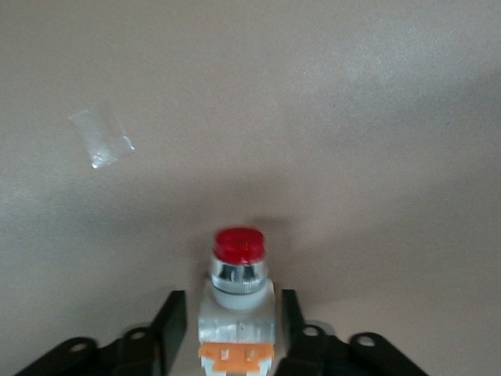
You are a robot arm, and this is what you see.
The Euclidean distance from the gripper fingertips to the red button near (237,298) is 1.1 in.
